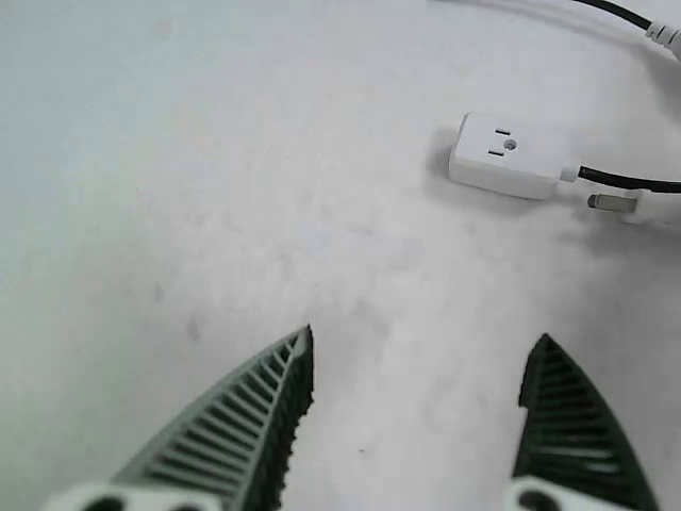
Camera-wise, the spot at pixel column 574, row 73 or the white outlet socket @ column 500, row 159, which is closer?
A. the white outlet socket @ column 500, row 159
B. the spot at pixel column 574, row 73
A
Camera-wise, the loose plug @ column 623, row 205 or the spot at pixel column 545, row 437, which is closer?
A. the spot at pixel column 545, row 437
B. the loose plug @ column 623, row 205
A
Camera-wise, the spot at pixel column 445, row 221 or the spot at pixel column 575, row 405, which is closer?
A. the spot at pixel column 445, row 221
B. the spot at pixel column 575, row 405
B
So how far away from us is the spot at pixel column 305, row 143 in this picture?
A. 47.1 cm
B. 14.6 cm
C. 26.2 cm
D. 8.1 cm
C
